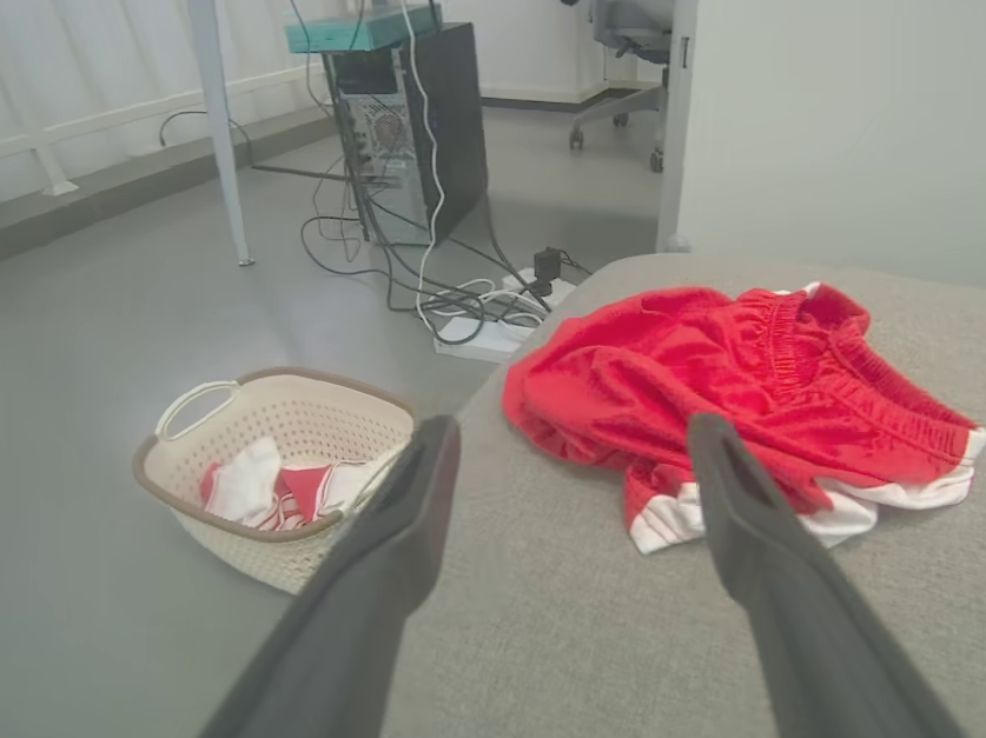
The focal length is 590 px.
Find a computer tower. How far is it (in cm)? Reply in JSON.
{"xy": [381, 115], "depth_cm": 129.8}
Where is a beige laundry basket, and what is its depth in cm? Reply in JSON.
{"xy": [333, 421], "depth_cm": 79.0}
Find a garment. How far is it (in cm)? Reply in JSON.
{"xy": [758, 357], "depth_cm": 34.5}
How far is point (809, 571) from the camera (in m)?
0.071
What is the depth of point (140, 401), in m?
0.995
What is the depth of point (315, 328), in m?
1.223
